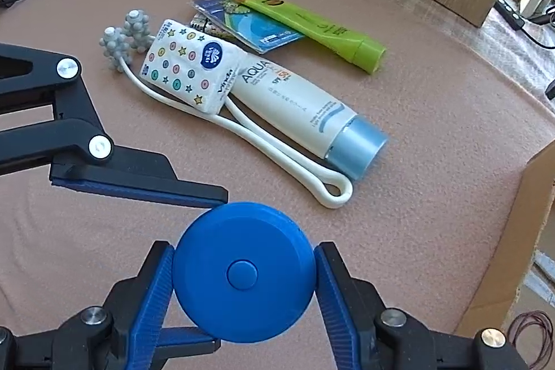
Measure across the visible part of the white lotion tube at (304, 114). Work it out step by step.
True size ≈ 4.1 cm
Edge pixels: (290, 137), (322, 89)
Apparent size = √((322 - 290)² + (137 - 89)²) = 58 px
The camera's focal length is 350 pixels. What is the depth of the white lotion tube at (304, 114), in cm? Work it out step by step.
Distance = focal length × true size / apparent size = 350 × 4.1 / 58 = 24.7 cm
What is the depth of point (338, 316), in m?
0.082
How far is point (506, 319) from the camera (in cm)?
13.2
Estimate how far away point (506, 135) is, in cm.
24.2
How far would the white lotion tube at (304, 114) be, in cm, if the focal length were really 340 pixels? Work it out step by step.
Distance = focal length × true size / apparent size = 340 × 4.1 / 58 = 24.0 cm
